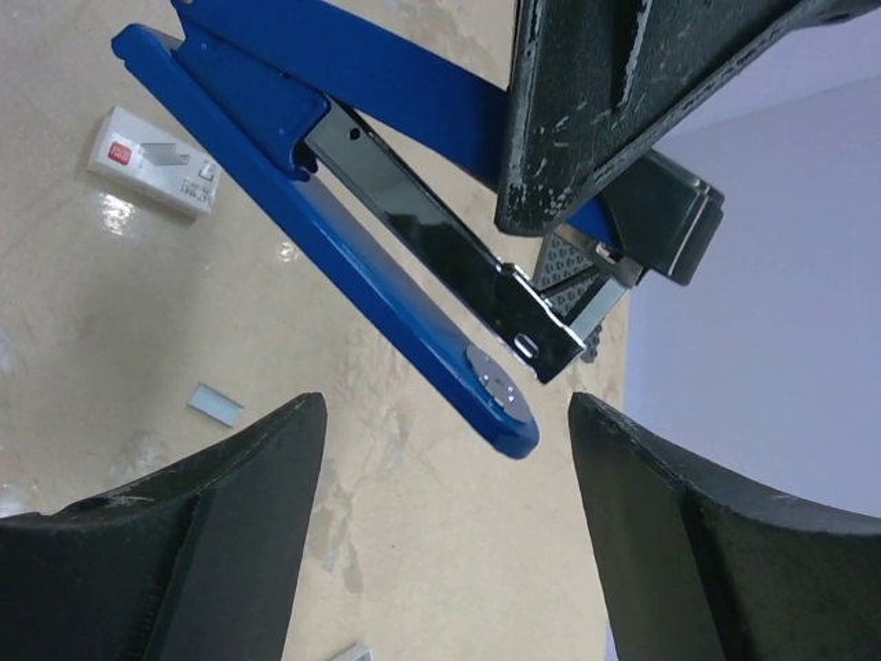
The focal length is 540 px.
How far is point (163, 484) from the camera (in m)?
0.08
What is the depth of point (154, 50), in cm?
12.5
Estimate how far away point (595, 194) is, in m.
0.12
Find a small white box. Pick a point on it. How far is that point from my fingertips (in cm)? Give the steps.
Where the fingertips would meet: at (446, 404), depth ≈ 14.9 cm
Small white box: at (135, 154), depth ≈ 25.0 cm
Ahead = object depth - fingertip depth = 25.0 - 14.9 = 10.1 cm
Right of the fingertips ≈ -14.6 cm
Down from the fingertips ≈ -10.4 cm
Total distance = sqrt(ahead^2 + right^2 + down^2) = sqrt(10.1^2 + (-14.6)^2 + (-10.4)^2) = 20.6 cm
